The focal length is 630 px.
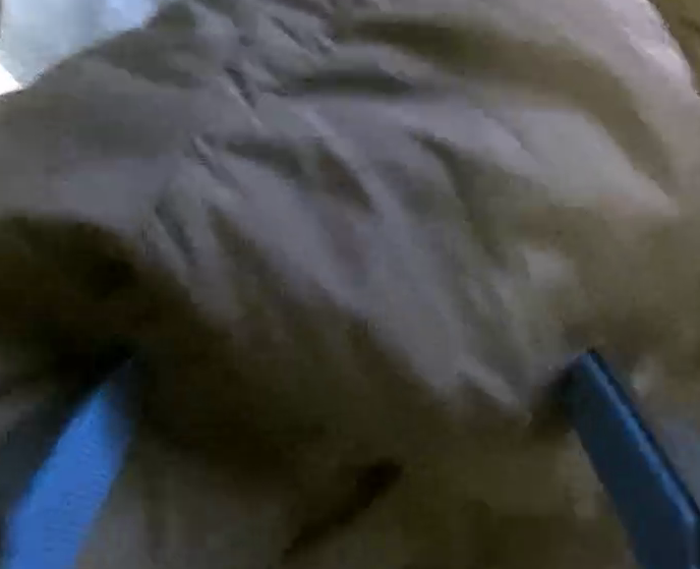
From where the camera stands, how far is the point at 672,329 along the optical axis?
0.113 metres

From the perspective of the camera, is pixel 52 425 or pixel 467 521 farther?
pixel 467 521

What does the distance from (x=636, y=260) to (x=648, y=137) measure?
22 mm

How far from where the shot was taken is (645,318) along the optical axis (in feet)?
0.359

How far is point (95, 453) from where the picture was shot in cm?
8.7

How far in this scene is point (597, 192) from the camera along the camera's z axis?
100 millimetres

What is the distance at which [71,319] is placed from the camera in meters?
0.095

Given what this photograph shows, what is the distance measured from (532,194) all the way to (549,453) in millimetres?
51

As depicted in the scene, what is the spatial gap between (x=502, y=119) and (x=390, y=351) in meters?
0.042

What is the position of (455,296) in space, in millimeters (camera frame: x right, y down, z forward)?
(17, 2, 98)

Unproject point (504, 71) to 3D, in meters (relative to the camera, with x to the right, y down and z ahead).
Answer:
(0.026, -0.036, 0.099)

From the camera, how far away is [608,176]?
0.101m

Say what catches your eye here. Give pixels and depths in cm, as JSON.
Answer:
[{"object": "jacket", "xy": [456, 107], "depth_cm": 9.9}]

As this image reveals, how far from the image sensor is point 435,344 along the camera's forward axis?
0.319 ft

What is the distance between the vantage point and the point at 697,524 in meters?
0.070

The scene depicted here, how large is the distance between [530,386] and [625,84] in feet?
0.184
